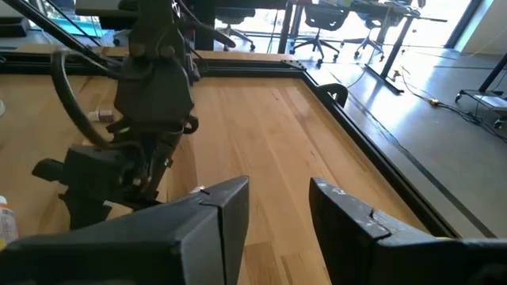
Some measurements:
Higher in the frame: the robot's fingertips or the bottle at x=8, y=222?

the robot's fingertips

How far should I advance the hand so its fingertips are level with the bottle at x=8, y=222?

12.8 centimeters

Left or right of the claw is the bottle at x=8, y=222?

left

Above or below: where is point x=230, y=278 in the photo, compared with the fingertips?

below

